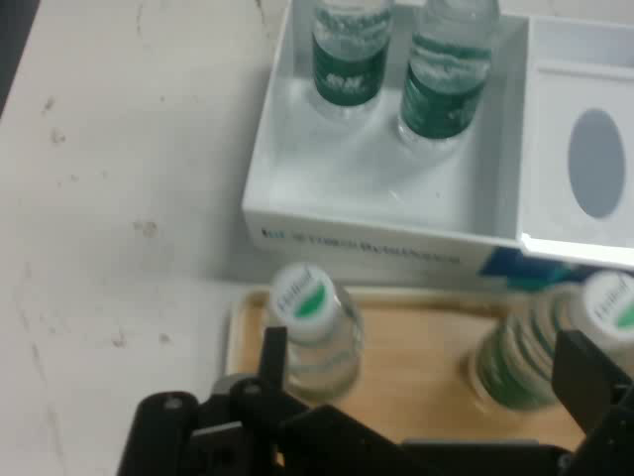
[request] Depth comparison between point [328, 118] and point [14, 426]: which is farther?
[reply] point [328, 118]
[request] For this image, is point [438, 306] less than 300 mm away from the camera?
[reply] no
[request] how far between point [68, 233] and point [328, 118]
No need to be exact.
[reply] 247 mm
[request] What's the length of the vector from point [575, 316] to point [178, 337]? No need to be exact.
[reply] 306 mm
[request] Tell me the distance from the camera to point [68, 233]. No need to be exact.
[reply] 519 mm
[request] Does point [575, 316] appear closer to the camera than point [259, 200] in this picture?
[reply] yes
[request] Give me the range from the camera to point [178, 337]. No need to be exact.
[reply] 481 mm
[request] Give the 3D distance separating point [438, 306] and point [14, 426]. No need to be exact.
[reply] 339 mm
